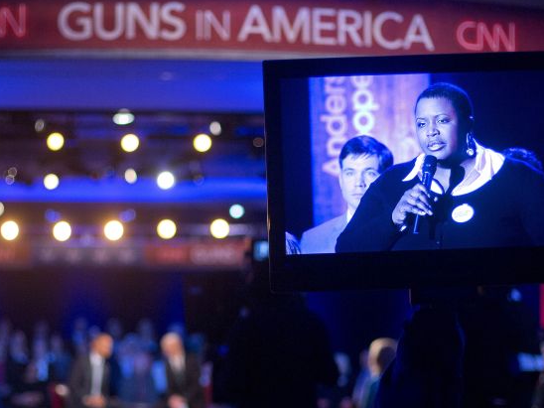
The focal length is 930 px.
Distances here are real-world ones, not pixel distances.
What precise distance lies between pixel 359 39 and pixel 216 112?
3.65 metres

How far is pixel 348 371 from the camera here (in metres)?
12.1

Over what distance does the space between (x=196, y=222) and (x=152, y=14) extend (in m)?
8.86

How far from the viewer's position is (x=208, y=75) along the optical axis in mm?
5771

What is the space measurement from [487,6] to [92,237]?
941 centimetres

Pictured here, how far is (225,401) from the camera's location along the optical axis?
135 inches

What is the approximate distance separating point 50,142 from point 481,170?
23.4 feet

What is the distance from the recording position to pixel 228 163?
10.8 metres

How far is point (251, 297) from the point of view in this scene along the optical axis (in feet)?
11.3

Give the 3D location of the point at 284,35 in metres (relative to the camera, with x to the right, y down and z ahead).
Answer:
(0.06, -0.87, 4.77)

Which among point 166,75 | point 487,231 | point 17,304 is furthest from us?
point 17,304

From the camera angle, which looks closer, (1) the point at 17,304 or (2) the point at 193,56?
(2) the point at 193,56

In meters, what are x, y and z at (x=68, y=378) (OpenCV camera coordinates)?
(-2.30, 1.98, 10.46)

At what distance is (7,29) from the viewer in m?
4.73

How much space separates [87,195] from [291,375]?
31.7ft

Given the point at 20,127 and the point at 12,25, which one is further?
the point at 20,127

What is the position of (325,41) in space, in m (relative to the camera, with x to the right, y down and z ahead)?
(0.27, -0.84, 4.78)

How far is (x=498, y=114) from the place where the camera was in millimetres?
1831

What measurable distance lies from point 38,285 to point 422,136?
14.1 meters

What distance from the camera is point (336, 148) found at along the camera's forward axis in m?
1.85

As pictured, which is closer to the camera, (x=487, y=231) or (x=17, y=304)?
(x=487, y=231)

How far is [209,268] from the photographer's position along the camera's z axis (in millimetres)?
13451

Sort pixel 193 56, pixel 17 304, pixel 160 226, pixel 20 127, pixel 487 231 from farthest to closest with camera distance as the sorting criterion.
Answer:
pixel 17 304
pixel 160 226
pixel 20 127
pixel 193 56
pixel 487 231
